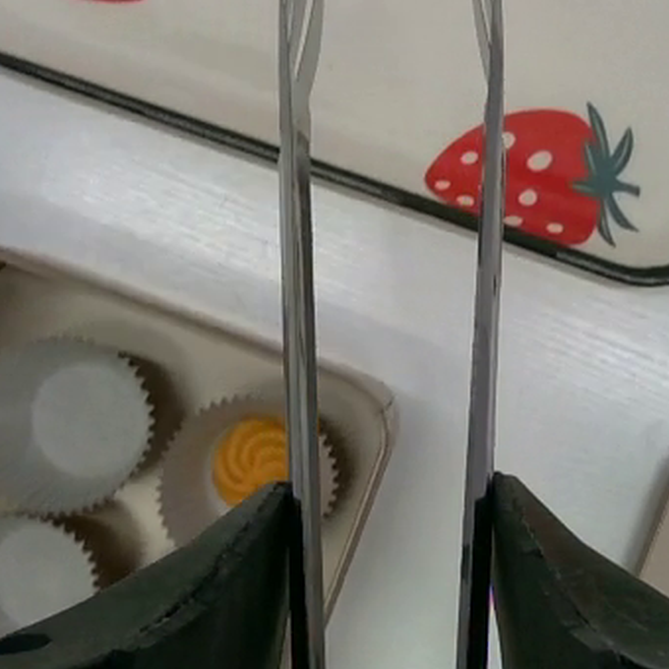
> how far is the strawberry-printed tray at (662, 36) in front of gripper along the direction its pointing
[centimeters]
22.9 centimeters.
> How far is the strawberry-printed tray displaced sideways from the gripper fingers, in centimeters?
Right: 10.4 centimeters.
